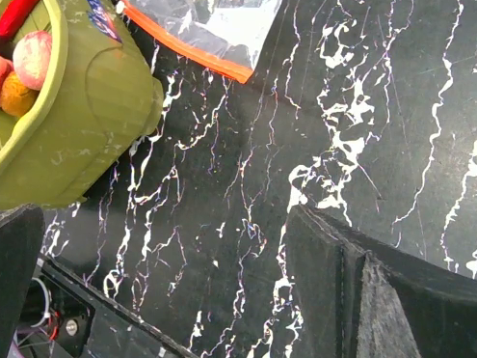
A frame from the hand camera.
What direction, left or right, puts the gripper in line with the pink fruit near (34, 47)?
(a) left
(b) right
(a) left
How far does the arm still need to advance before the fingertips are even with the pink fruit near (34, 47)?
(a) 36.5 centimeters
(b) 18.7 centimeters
(a) 36.5 centimeters
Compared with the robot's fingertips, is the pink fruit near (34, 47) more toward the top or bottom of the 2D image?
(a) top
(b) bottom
(a) top
